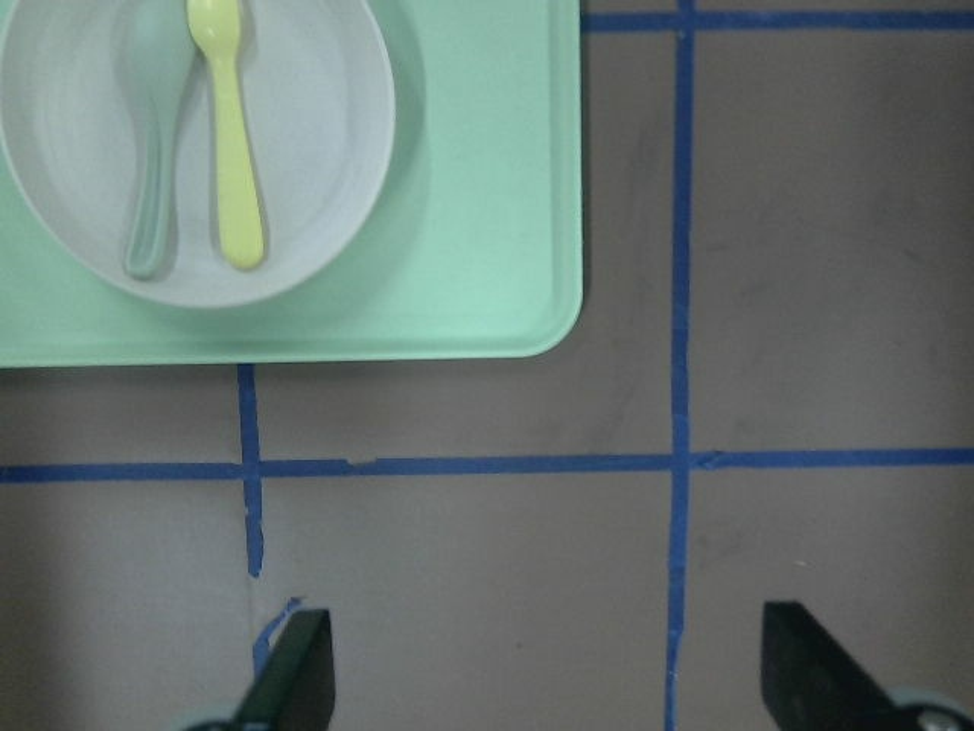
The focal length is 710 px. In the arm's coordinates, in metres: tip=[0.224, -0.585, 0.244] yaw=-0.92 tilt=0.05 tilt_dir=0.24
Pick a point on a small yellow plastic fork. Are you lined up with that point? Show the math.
Small yellow plastic fork: at (218, 31)
Spot straight below the gripper: (506, 446)
Error right in the image ≈ -0.141 m
Error up in the image ≈ 0.221 m
Image right, in the arm's axes = (cos(yaw), sin(yaw)) = (cos(-0.92), sin(-0.92)) = (0.606, -0.796)
Image up, in the arm's axes = (-sin(yaw), cos(yaw)) = (0.796, 0.606)
Move = error right · image right + error up · image up = -0.141 · (0.606, -0.796) + 0.221 · (0.796, 0.606) = (0.090, 0.246) m
Target = tip + move = (0.224, -0.585) + (0.090, 0.246) = (0.314, -0.339) m
Distance to move = √(0.090² + 0.246²) = 0.262 m
Lined up (within 0.02 m)? 0.262 ≥ 0.02, so no
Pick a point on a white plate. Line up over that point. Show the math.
White plate: at (315, 72)
Spot straight below the gripper: (506, 446)
Error right in the image ≈ -0.095 m
Error up in the image ≈ 0.203 m
Image right, in the arm's axes = (cos(yaw), sin(yaw)) = (cos(-0.92), sin(-0.92)) = (0.606, -0.796)
Image up, in the arm's axes = (-sin(yaw), cos(yaw)) = (0.796, 0.606)
Move = error right · image right + error up · image up = -0.095 · (0.606, -0.796) + 0.203 · (0.796, 0.606) = (0.104, 0.199) m
Target = tip + move = (0.224, -0.585) + (0.104, 0.199) = (0.328, -0.386) m
Distance to move = √(0.104² + 0.199²) = 0.225 m
Already lined up (within 0.02 m)? 0.225 ≥ 0.02, so no
